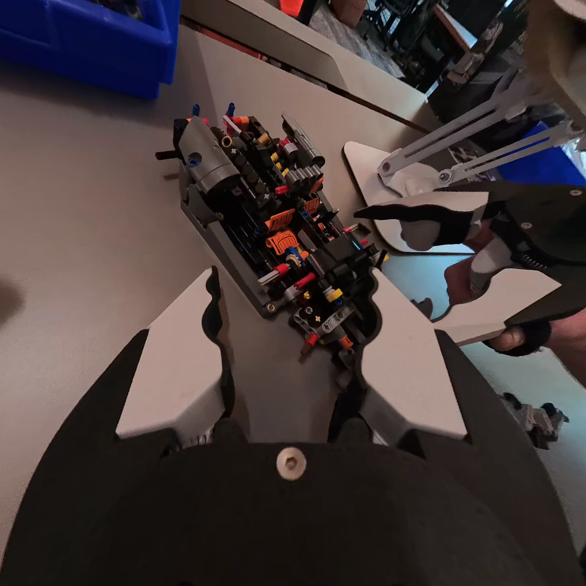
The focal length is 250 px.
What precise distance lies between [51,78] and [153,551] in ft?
0.900

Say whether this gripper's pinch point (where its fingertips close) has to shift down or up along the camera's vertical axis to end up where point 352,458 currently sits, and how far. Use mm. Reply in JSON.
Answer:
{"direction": "down", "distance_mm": 49}

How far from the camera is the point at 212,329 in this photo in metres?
0.101

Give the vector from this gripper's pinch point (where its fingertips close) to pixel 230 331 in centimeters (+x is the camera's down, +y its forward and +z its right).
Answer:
(4.0, 0.6, -4.0)

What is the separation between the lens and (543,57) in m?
0.137

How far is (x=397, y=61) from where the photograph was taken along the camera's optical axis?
10.897ft

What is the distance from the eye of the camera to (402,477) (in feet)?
0.155

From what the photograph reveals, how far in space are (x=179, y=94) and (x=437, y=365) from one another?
289 millimetres

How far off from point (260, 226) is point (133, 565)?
0.514 feet

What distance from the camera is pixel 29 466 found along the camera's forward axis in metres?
0.100

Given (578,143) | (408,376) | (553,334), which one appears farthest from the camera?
(578,143)

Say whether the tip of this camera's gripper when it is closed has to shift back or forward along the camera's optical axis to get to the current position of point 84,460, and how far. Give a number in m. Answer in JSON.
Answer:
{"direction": "back", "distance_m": 0.098}

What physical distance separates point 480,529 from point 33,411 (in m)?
0.158

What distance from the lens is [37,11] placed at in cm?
13.4

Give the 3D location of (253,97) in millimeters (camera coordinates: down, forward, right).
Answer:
(-215, 271, -44)

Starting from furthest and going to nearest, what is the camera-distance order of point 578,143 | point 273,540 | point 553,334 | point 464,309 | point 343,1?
point 343,1, point 578,143, point 553,334, point 464,309, point 273,540

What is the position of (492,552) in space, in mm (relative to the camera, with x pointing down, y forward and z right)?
(41, 39, 31)

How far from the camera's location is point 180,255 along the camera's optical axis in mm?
163

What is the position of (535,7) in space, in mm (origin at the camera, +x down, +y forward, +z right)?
(-145, 125, 123)

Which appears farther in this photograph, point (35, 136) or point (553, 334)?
point (553, 334)

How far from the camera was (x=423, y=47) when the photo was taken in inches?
93.77

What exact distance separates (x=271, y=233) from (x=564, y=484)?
0.373 metres

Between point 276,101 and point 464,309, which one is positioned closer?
point 464,309

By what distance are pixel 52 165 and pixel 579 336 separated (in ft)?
1.214

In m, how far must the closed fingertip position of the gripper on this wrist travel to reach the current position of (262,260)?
0.030

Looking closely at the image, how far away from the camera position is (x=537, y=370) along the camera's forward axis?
1.017 feet
